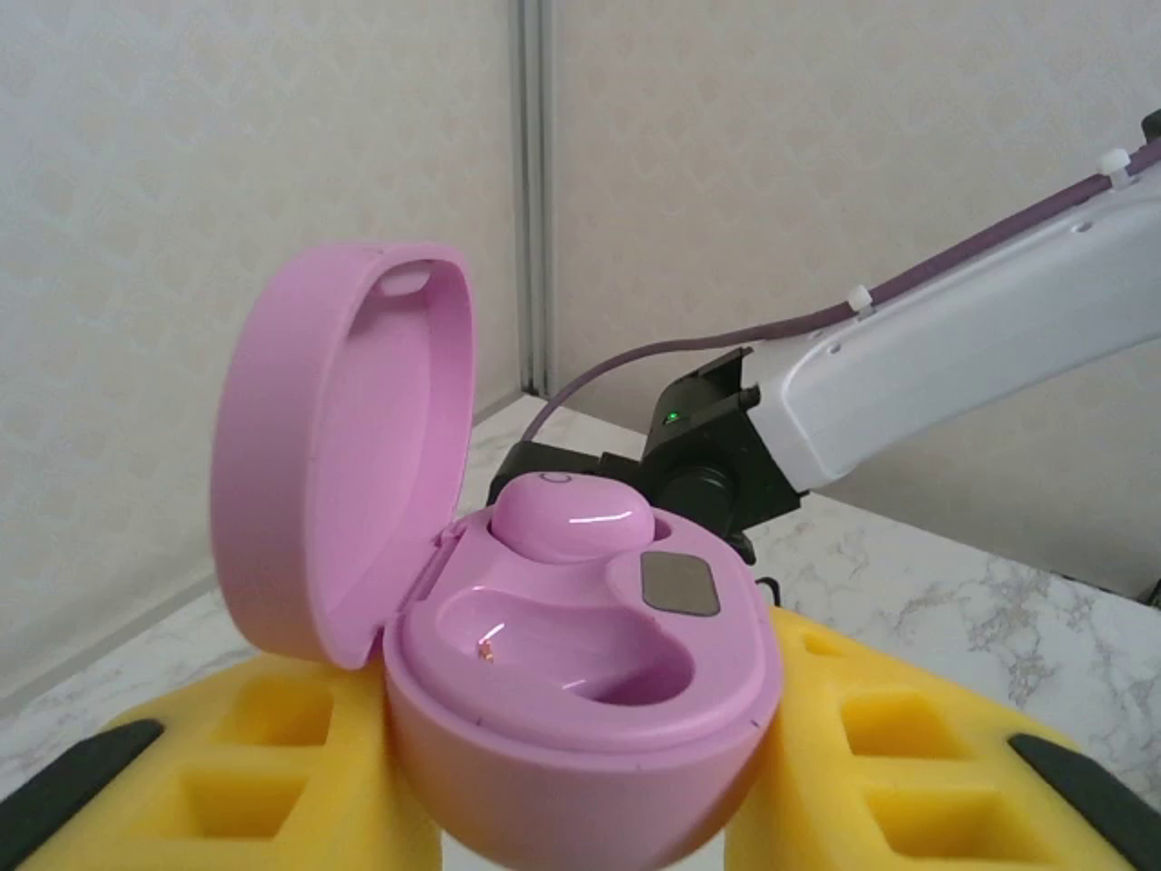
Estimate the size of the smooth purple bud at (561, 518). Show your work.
Actual size ~ 2.1 cm
Edges: (492, 518), (653, 518)
Apparent size = 653 - 492 = 161 px
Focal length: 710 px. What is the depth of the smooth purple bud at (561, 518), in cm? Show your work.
Distance = focal length * actual size / apparent size = 710 * 2.1 / 161 = 9.3 cm
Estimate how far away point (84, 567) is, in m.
0.55
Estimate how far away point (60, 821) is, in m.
0.05
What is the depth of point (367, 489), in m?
0.08
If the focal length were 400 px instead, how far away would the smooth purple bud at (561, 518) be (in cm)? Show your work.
Distance = focal length * actual size / apparent size = 400 * 2.1 / 161 = 5.2 cm
